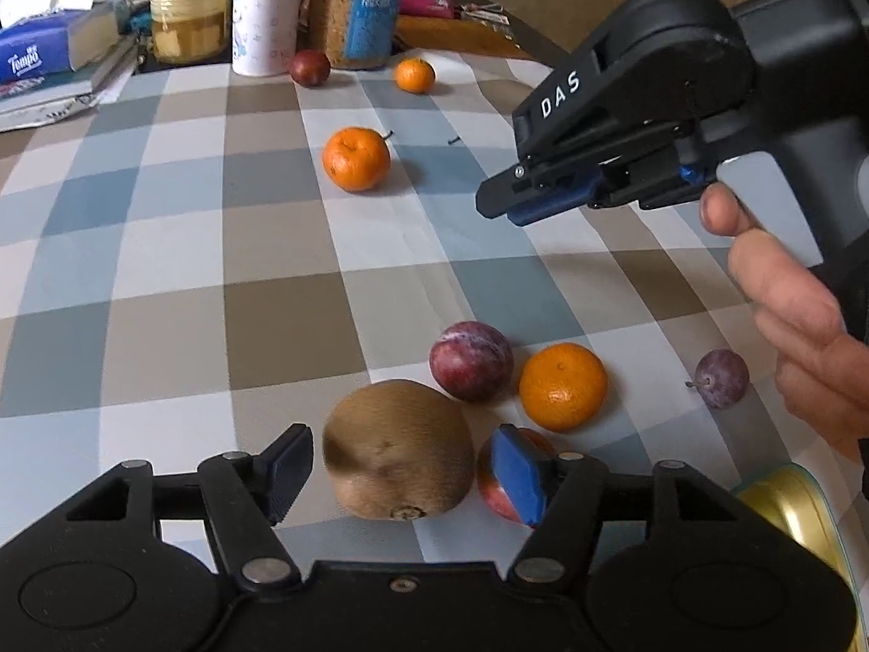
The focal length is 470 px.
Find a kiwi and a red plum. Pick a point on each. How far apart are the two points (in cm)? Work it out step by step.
Kiwi: at (399, 449), depth ≈ 13.4 cm
Red plum: at (472, 360), depth ≈ 19.1 cm
Gap across the image ≈ 3.7 cm
Depth gap = 19.1 − 13.4 = 5.7 cm
Total distance = √(gap across the image² + depth gap²) = √(3.7² + 5.7²) = 6.8 cm
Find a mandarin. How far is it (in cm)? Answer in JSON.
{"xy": [564, 387], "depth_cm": 18.8}
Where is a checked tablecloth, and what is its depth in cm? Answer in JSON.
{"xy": [153, 293], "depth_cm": 21.5}
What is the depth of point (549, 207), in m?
0.199
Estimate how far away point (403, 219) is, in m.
0.282
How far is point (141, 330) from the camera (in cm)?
20.1
